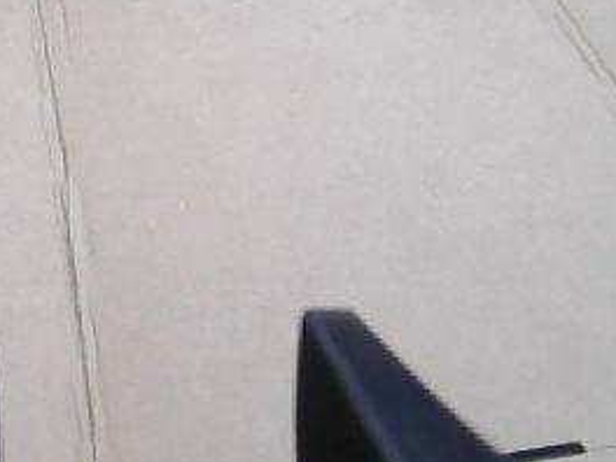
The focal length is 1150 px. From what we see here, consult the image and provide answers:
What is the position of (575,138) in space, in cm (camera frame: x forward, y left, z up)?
(37.5, -8.2, 2.9)

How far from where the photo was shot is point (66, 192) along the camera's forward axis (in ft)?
1.157

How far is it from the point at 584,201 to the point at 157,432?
5.70 inches

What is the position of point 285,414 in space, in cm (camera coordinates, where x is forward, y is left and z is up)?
(30.9, 0.6, -4.7)

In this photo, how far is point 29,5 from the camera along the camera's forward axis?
406 mm

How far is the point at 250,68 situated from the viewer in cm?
39.2

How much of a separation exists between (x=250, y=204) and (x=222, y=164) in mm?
19

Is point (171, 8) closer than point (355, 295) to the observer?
No

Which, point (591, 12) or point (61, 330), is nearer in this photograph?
point (61, 330)

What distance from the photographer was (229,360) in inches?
12.53

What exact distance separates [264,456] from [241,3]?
0.588ft

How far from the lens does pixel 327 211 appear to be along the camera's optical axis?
35.3 cm

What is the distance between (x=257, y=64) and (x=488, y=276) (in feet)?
0.359

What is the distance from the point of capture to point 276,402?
31.1 cm

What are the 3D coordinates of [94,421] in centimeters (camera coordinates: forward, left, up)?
(30.3, 5.5, -5.0)

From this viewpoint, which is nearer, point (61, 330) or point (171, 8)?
point (61, 330)

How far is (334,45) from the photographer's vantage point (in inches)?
15.75

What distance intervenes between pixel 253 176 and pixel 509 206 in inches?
2.99

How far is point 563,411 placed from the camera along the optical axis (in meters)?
0.314

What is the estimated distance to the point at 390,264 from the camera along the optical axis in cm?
34.1
